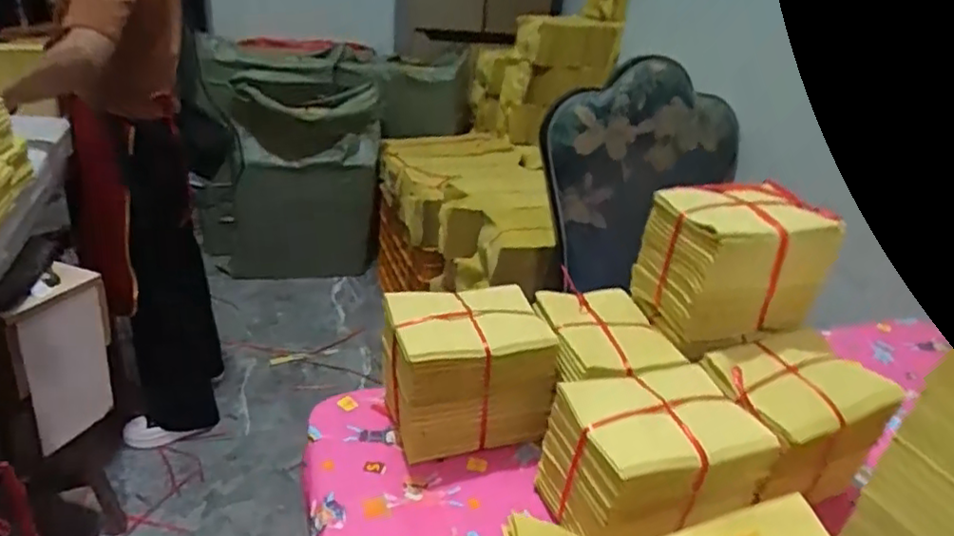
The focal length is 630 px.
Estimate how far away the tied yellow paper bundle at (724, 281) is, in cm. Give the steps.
Edge pixels: (631, 270), (830, 270)
Physical size: about 22.3 cm
Size in pixels = 830 - 631 = 199 px
Depth = focal length * physical size / size in pixels = 630 * 22.3 / 199 = 70.6 cm
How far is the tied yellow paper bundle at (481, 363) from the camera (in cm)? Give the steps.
Edge pixels: (472, 289), (472, 452)
Physical size: about 17.9 cm
Size in pixels = 452 - 289 = 163 px
Depth = focal length * physical size / size in pixels = 630 * 17.9 / 163 = 69.2 cm
